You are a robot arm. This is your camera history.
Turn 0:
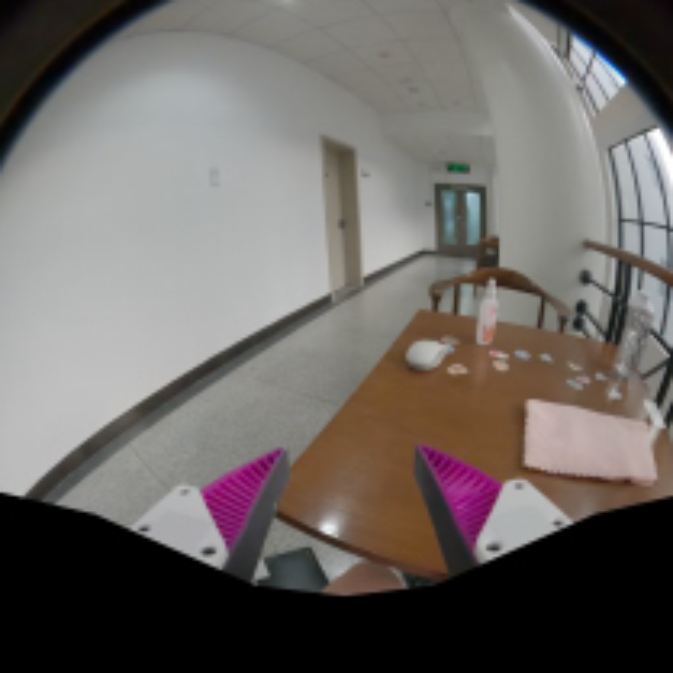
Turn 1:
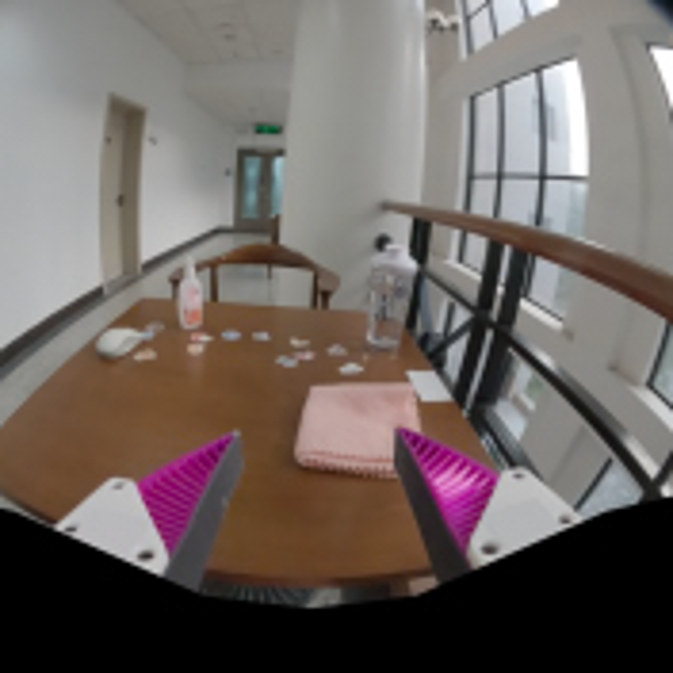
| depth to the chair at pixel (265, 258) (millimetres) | 1388 |
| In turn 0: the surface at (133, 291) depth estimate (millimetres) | 1392 |
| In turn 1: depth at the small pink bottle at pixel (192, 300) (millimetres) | 649 |
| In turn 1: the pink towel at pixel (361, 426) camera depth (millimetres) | 418 |
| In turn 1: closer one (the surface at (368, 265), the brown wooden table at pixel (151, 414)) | brown wooden table at pixel (151, 414) |
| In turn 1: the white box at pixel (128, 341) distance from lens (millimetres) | 539 |
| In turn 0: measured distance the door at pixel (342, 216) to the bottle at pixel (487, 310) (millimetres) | 3718 |
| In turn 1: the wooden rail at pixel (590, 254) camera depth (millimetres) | 375 |
